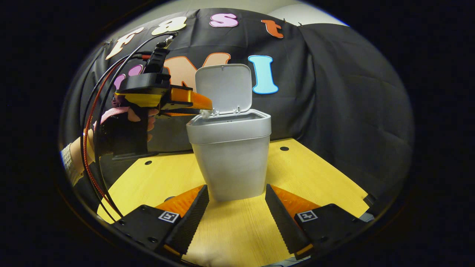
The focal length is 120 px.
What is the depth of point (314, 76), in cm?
59.4
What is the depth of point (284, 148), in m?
0.675
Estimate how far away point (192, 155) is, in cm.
65.2
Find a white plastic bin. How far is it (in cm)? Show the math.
Position in the image: (228, 136)
Opposite edges: (188, 136), (270, 128)
Span in pixels = √((270 − 188)² + (136 − 128)²) = 82 px
Physical span ≈ 18.3 cm
Distance from the camera = focal length × physical span / span in pixels = 120 × 18.3 / 82 = 26.8 cm
